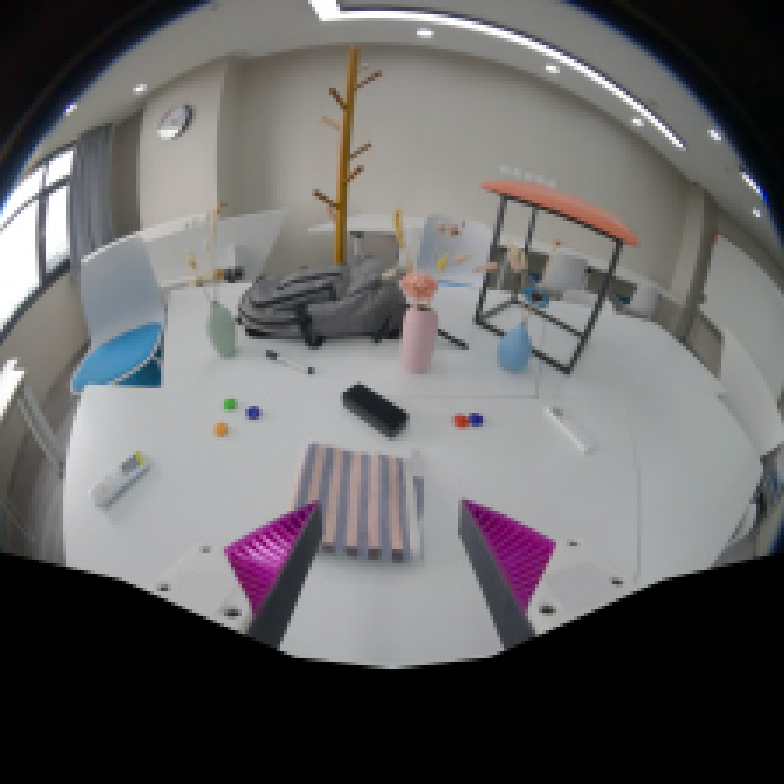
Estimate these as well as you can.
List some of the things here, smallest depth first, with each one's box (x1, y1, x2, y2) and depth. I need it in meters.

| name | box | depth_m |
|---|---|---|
| striped cloth | [290, 444, 420, 560] | 0.441 |
| white remote control | [546, 406, 592, 455] | 0.623 |
| pink vase | [399, 304, 438, 374] | 0.625 |
| green vase | [206, 301, 234, 357] | 0.633 |
| blue vase | [497, 322, 532, 371] | 0.709 |
| gray backpack | [238, 256, 406, 346] | 0.729 |
| blue chair | [416, 214, 494, 287] | 1.527 |

